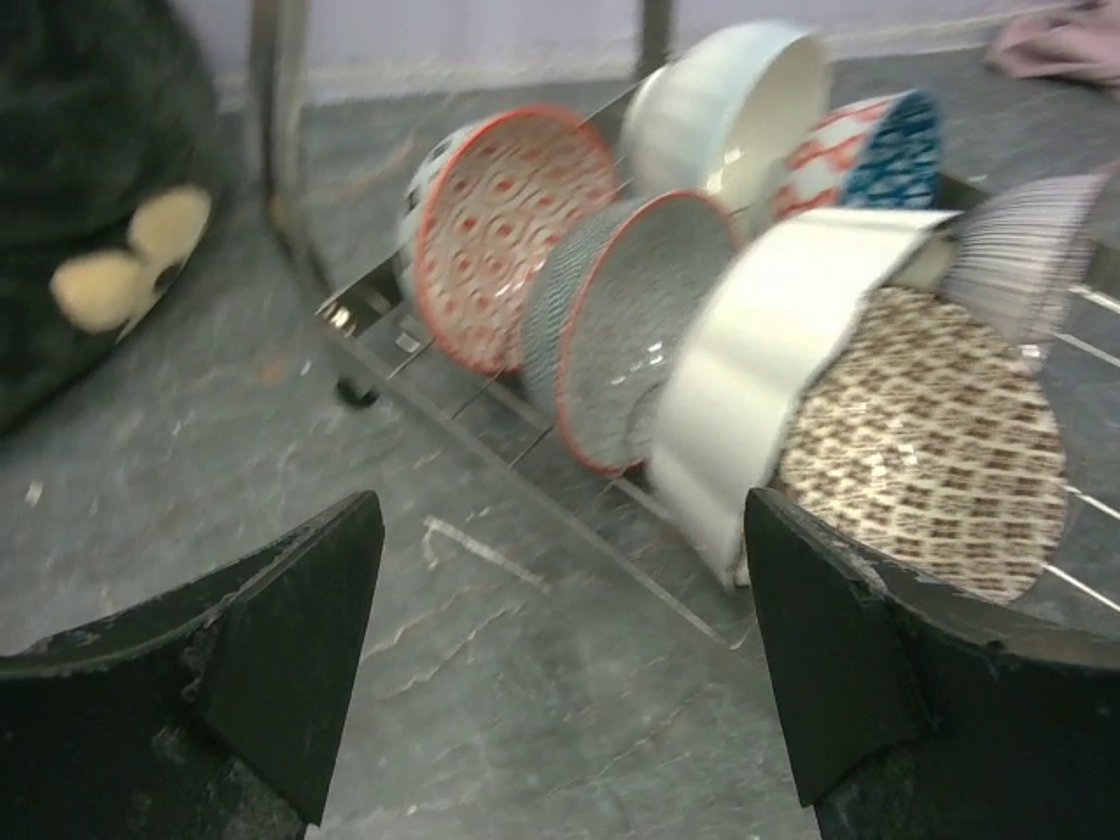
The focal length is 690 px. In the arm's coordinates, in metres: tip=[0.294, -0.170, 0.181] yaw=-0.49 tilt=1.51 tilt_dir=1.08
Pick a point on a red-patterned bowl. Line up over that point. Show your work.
Red-patterned bowl: at (531, 170)
Where the gripper would land: (559, 699)
Error right in the picture ≈ -0.015 m
Error up in the picture ≈ 0.213 m
Picture right, in the arm's axes = (cos(yaw), sin(yaw)) = (cos(-0.49), sin(-0.49)) = (0.882, -0.471)
Picture up, in the arm's axes = (-sin(yaw), cos(yaw)) = (0.471, 0.882)
Move = error right × picture right + error up × picture up = -0.015 × (0.882, -0.471) + 0.213 × (0.471, 0.882) = (0.087, 0.195) m
New position = tip + move = (0.294, -0.170) + (0.087, 0.195) = (0.381, 0.025) m
Distance to move = √(0.087² + 0.195²) = 0.214 m
Lined up to begin with (within 0.02 m)? 0.214 ≥ 0.02, so no
